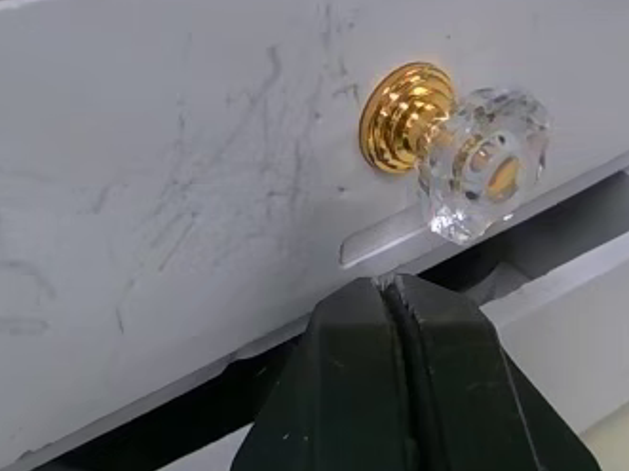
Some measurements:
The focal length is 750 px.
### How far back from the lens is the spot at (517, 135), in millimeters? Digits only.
86

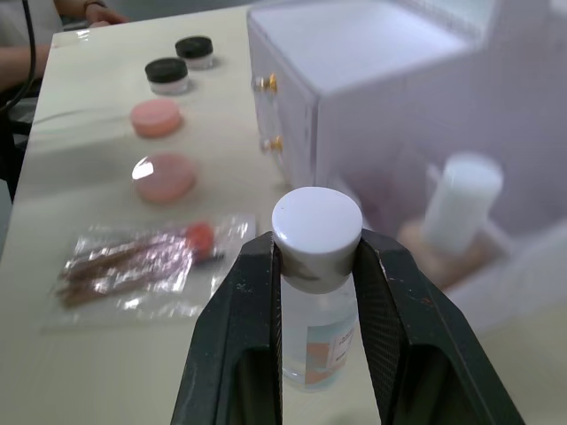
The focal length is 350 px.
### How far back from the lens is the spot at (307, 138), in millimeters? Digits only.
226

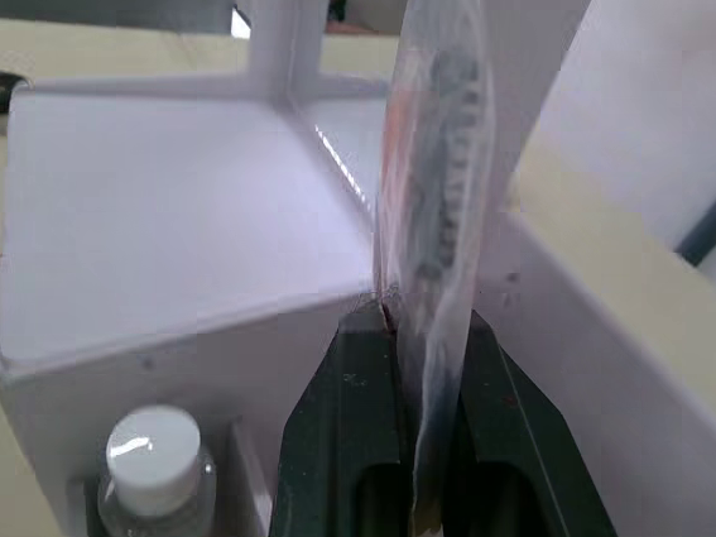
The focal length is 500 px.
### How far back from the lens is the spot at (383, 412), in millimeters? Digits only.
60

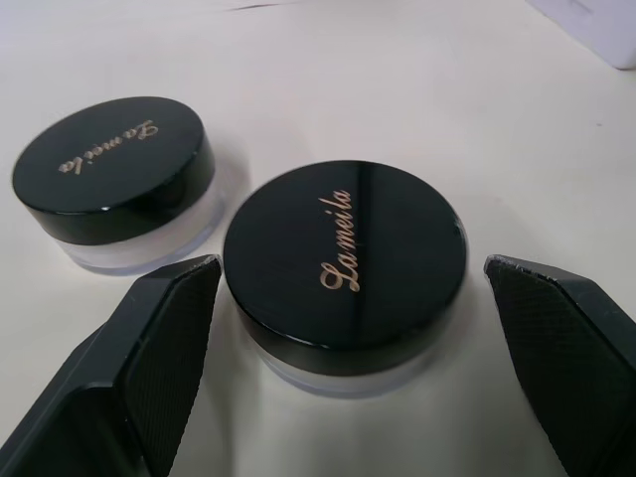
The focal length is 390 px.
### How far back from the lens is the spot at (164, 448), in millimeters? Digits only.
65

